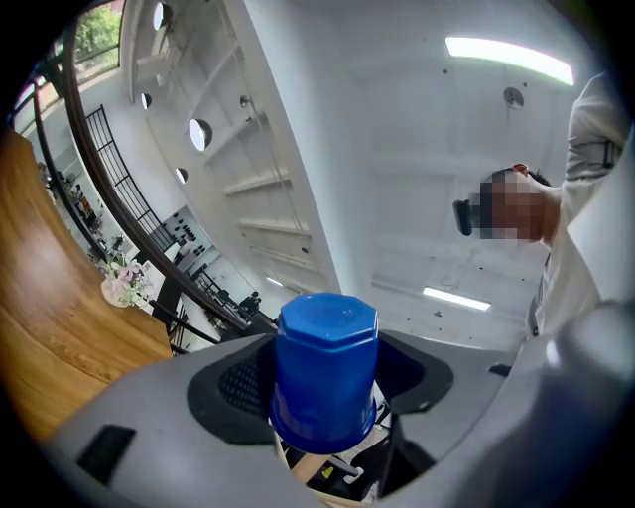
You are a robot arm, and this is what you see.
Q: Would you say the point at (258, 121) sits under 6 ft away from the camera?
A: no
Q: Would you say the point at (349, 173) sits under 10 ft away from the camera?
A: yes
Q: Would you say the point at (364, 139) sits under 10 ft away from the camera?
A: yes
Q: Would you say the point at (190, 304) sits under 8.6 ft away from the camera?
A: no
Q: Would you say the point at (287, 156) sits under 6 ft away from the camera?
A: yes
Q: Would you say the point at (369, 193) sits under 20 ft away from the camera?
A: yes
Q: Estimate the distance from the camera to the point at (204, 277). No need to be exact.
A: 17 ft
